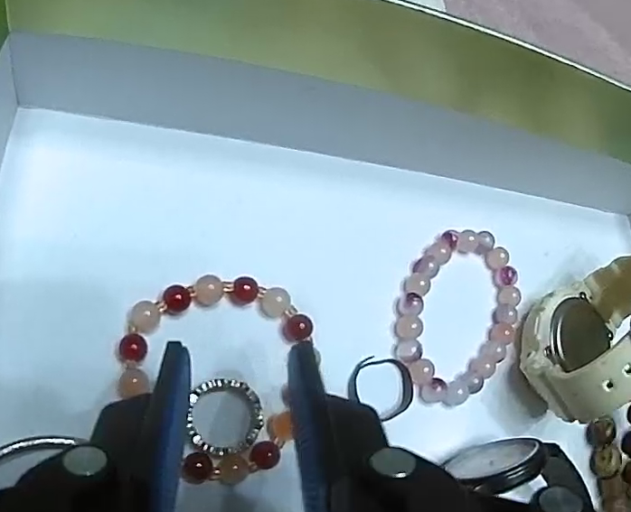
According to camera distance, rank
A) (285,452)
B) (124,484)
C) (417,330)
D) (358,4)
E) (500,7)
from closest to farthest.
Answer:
(124,484)
(358,4)
(285,452)
(417,330)
(500,7)

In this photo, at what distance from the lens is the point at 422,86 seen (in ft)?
0.507

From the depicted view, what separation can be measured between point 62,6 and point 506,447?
176 millimetres

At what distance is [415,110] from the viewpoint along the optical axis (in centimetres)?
16.5

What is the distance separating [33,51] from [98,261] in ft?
0.204

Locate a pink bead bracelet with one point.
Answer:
(455,317)

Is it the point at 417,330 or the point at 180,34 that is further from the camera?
the point at 417,330

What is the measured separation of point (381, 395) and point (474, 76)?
0.322 feet

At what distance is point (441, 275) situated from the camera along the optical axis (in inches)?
7.45

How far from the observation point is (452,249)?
0.634ft

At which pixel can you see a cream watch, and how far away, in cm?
(599, 339), 18.7 cm

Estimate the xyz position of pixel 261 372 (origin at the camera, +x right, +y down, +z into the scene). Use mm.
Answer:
(-15, 33, 155)

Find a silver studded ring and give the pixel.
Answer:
[226, 414]

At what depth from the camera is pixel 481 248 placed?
199 mm

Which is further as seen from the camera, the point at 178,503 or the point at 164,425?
the point at 178,503

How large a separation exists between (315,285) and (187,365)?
62mm

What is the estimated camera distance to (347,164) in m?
0.190

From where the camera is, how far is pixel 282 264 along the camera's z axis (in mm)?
169

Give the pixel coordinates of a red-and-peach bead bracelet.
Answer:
[211, 294]

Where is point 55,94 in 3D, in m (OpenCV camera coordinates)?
(-0.077, -0.049, 0.149)

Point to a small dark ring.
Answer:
(382, 385)

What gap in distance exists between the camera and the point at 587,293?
0.634 feet
